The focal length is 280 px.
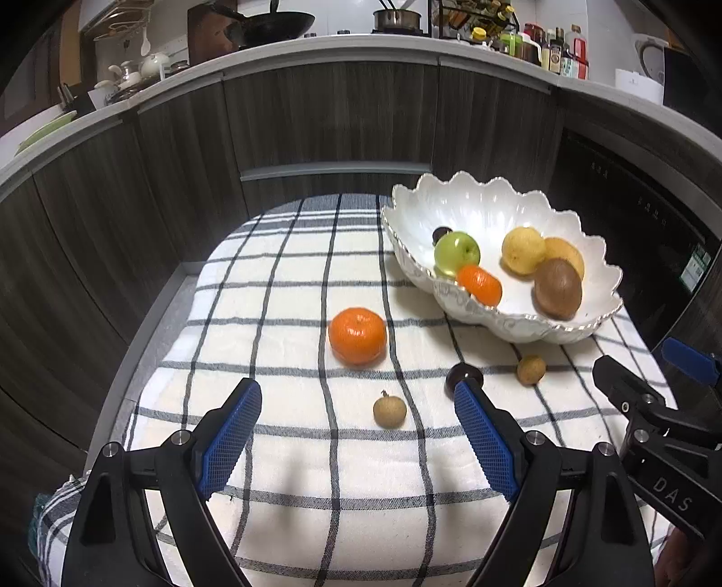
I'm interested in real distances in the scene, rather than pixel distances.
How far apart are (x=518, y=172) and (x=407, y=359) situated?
0.819 m

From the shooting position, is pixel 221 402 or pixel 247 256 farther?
pixel 247 256

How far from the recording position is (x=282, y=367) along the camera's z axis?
22.4 centimetres

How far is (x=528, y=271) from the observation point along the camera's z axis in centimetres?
27.2

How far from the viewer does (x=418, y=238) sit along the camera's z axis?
323 mm

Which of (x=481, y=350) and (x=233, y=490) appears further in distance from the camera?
(x=481, y=350)

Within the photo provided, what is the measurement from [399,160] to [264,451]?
2.599 ft

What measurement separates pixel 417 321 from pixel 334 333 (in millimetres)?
88

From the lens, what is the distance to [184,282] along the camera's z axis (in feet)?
3.443

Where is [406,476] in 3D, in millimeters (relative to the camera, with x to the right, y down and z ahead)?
(33, 115, 162)

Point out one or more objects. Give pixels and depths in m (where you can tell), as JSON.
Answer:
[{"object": "dark plum", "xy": [463, 376]}, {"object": "dark cabinet fronts", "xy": [325, 118], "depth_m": 0.634}, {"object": "small tan fruit", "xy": [389, 410], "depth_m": 0.180}]

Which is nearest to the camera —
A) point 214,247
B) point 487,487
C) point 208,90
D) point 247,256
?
point 487,487

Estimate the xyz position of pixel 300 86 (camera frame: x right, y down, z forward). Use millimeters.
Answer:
(-155, -596, 560)

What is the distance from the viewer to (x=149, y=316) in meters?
0.825

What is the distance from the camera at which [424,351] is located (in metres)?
0.237

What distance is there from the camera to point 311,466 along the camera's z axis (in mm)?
167

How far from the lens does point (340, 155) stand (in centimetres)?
72.1

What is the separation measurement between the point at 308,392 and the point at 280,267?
16.7cm
